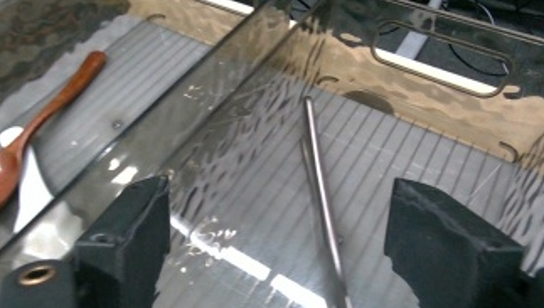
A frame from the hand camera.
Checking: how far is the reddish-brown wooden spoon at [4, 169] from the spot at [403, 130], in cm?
27 cm

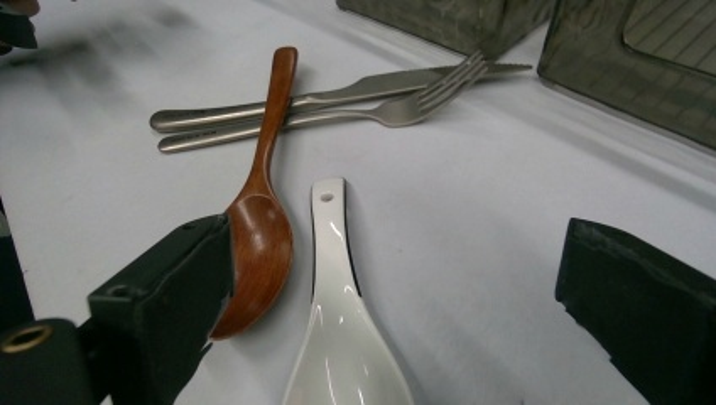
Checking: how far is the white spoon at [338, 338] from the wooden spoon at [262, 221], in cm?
6 cm

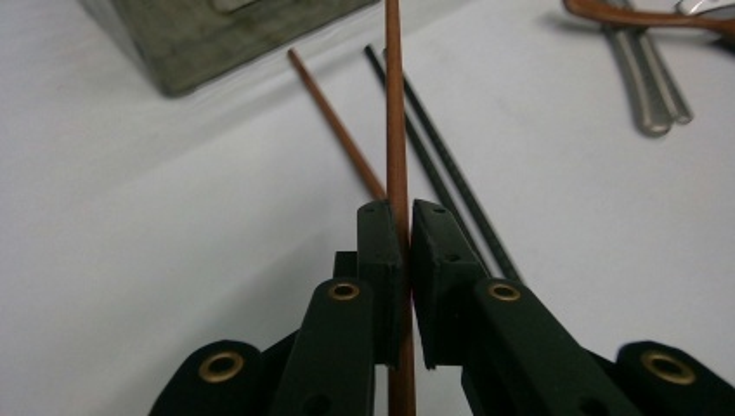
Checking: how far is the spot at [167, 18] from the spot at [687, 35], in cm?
32 cm

